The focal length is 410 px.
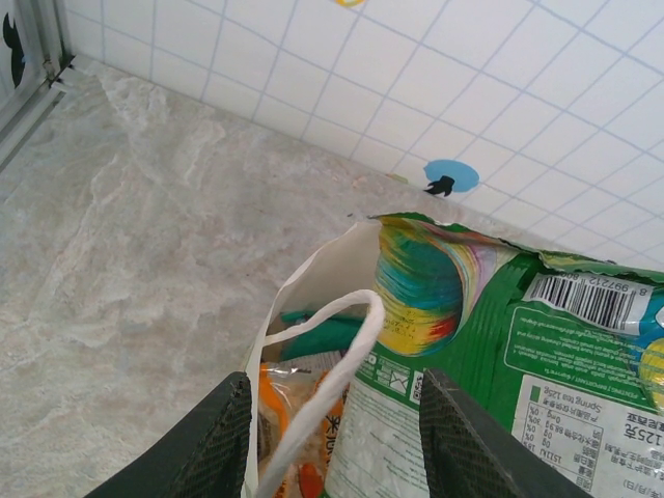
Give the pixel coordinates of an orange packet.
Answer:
(272, 400)

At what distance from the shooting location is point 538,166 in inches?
23.20

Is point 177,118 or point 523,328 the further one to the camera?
point 177,118

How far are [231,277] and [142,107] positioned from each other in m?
0.254

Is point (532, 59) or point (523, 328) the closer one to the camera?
point (523, 328)

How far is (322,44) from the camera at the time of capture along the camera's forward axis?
1.578 feet

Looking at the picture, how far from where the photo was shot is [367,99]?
536mm

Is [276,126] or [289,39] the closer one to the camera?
[289,39]

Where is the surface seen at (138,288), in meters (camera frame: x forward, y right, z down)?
(0.403, -0.191, 0.038)

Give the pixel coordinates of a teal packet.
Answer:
(324,334)

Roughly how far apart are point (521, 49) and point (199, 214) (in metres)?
0.410

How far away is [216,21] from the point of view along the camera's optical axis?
47.4 centimetres

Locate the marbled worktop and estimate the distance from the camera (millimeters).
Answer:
[113, 239], 417 millimeters

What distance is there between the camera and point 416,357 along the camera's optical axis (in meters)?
0.159

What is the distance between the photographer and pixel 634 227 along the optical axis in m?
0.666

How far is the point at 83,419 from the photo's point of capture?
13.26 inches

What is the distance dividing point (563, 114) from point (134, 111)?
21.31 inches

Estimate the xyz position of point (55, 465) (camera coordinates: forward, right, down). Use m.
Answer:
(0.316, -0.217, 0.169)

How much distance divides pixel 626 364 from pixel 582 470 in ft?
0.110

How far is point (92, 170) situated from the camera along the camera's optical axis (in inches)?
17.46
